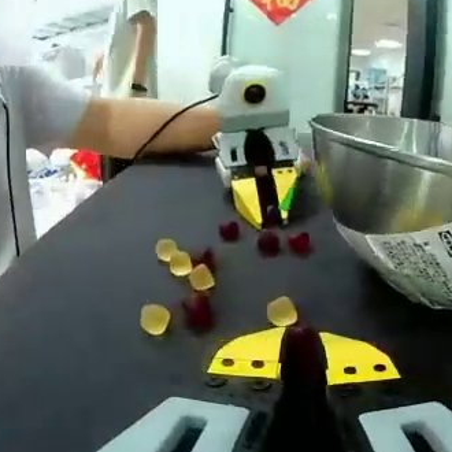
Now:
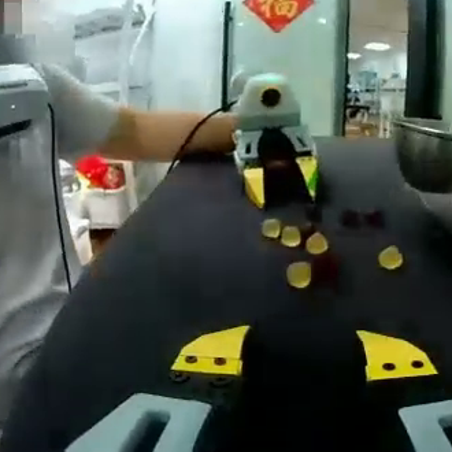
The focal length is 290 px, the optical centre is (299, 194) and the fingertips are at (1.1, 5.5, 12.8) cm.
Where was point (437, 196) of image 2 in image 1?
[357, 236]
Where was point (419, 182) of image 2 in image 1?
[340, 213]
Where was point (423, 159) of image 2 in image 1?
[341, 181]
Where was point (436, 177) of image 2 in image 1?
[357, 207]
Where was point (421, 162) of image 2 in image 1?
[338, 185]
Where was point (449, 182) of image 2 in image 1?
[377, 217]
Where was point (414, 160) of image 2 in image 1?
[332, 182]
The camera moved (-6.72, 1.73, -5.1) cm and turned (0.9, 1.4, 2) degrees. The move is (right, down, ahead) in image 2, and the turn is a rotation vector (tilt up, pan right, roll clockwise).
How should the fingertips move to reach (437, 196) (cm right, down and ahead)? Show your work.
Match in image 1: (357, 236)
Lens distortion: too large to triangulate
Depth by eye ~ 17.3 cm
Right of the camera ~ 9.0 cm
Down from the camera ~ 0.1 cm
From the fingertips = (right, down, depth) - fingertips = (9.0, 0.1, 17.3) - (1.1, 5.5, 12.8) = (7.9, -5.4, 4.5) cm
If I closed now, would that point be between the fingertips? no
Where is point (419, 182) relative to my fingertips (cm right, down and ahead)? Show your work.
Match in image 1: (340, 213)
Lens distortion: too large to triangulate
Depth by eye ~ 18.9 cm
Right of the camera ~ 8.4 cm
Down from the camera ~ -0.8 cm
From the fingertips = (right, down, depth) - fingertips = (8.4, -0.8, 18.9) - (1.1, 5.5, 12.8) = (7.3, -6.3, 6.1) cm
If I closed now, would that point be between the fingertips? no
